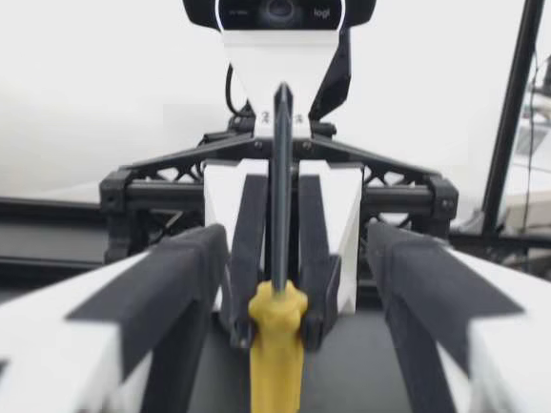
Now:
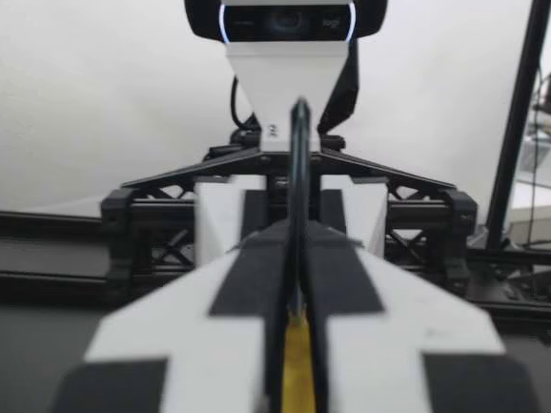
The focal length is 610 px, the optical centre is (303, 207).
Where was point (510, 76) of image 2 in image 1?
[506, 61]
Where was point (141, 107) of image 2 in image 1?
[140, 93]
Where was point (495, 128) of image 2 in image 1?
[491, 113]
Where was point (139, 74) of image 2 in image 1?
[138, 61]
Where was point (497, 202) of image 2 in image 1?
[493, 186]
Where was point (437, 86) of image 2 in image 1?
[433, 71]
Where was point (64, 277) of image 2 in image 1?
[66, 262]
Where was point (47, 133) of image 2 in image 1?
[46, 120]
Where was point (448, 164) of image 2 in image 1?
[445, 149]
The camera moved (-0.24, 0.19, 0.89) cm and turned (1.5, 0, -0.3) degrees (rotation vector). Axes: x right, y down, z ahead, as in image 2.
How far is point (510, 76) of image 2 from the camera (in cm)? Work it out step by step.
Same point in image 1: (506, 61)
Lens distortion: small
Corrected for the turn = (506, 61) rotated by (-1.5, 0, 0.3) degrees = (506, 79)
Shift in x = 506 - 510 = -4 px, too small to triangulate
Depth ≈ 77.0 cm
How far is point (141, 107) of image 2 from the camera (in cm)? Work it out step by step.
Same point in image 1: (140, 93)
Lens distortion: small
Corrected for the turn = (140, 93) rotated by (-1.5, 0, 0.3) degrees = (141, 109)
Shift in y = 109 - 107 = 2 px, too small to triangulate
Depth ≈ 79.4 cm
